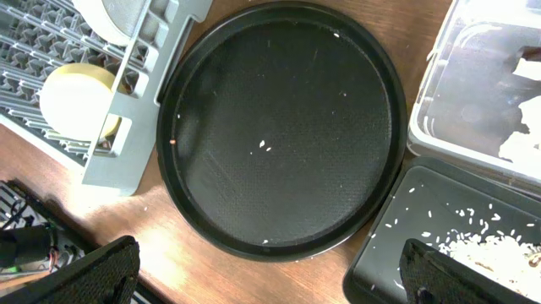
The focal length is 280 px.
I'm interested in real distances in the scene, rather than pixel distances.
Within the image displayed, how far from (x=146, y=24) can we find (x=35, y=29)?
0.375 metres

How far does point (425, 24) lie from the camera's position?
1.131 ft

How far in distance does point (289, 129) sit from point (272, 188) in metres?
0.087

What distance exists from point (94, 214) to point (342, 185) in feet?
1.449

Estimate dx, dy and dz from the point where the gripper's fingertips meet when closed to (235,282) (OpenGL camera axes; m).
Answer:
(-0.047, -0.155, -0.300)

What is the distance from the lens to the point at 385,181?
1.100ft

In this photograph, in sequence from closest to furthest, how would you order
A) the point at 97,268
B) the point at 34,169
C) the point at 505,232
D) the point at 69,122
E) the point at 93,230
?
the point at 97,268, the point at 505,232, the point at 69,122, the point at 93,230, the point at 34,169

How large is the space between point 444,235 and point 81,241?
0.564 meters

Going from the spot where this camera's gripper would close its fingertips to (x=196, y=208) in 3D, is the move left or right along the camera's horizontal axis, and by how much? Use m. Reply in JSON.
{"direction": "left", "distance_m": 0.111}

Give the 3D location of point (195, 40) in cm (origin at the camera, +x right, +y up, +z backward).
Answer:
(-12.0, 18.5, -45.4)

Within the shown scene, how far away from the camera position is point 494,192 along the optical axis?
0.302 metres

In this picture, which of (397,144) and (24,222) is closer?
(397,144)

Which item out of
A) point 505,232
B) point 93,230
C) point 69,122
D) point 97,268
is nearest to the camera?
point 97,268

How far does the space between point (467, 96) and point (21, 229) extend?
0.684 meters

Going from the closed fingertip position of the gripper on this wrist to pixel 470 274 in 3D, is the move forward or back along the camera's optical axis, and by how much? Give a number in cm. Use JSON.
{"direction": "back", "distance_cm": 2.7}

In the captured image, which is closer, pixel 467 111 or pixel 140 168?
pixel 467 111

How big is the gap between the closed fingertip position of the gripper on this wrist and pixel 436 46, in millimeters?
255

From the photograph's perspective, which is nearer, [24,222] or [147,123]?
[147,123]

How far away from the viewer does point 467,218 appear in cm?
30.9

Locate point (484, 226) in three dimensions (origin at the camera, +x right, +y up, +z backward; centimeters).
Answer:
(24.1, -8.4, -30.2)

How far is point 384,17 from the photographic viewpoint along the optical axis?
36.2 centimetres

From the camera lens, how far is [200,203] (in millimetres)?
423

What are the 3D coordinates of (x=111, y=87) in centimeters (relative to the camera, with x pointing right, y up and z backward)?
(-23.2, 9.5, -40.3)

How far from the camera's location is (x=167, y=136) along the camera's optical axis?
0.446m

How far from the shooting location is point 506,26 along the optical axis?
313 mm

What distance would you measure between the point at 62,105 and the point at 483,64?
56.6 centimetres

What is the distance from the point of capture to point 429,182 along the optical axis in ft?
1.066
